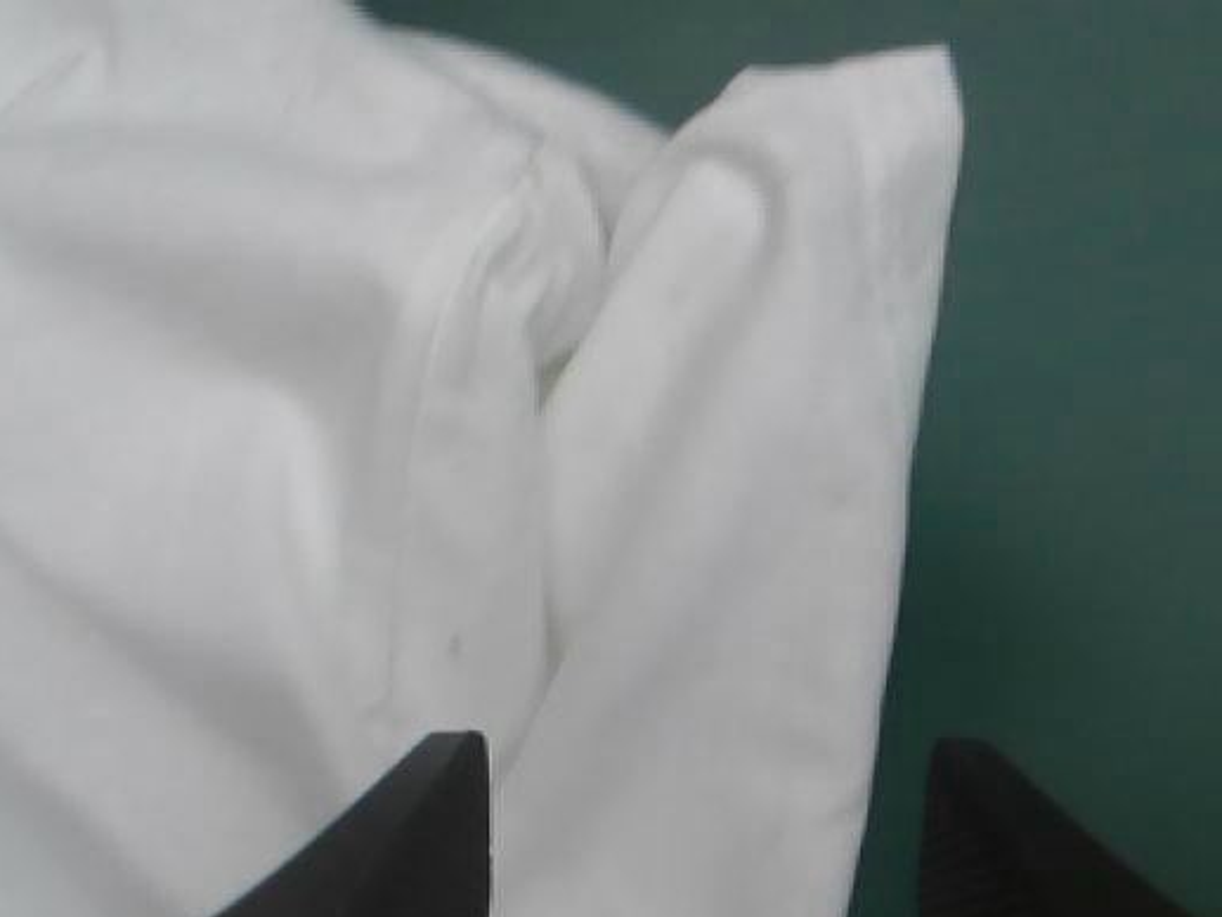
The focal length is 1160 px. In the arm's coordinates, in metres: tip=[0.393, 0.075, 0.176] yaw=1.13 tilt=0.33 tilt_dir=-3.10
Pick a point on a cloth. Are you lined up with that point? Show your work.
Cloth: at (398, 391)
Where the gripper would land: (777, 657)
Error right in the image ≈ -0.070 m
Error up in the image ≈ 0.047 m
Image right, in the arm's axes = (cos(yaw), sin(yaw)) = (cos(1.13), sin(1.13)) = (0.427, 0.904)
Image up, in the arm's axes = (-sin(yaw), cos(yaw)) = (-0.904, 0.427)
Move = error right × image right + error up × image up = -0.070 × (0.427, 0.904) + 0.047 × (-0.904, 0.427) = (-0.072, -0.043) m
New position = tip + move = (0.393, 0.075) + (-0.072, -0.043) = (0.321, 0.032) m
Length of the move = √((-0.072)² + (-0.043)²) = 0.084 m
Lined up (within 0.02 m)? 0.084 ≥ 0.02, so no
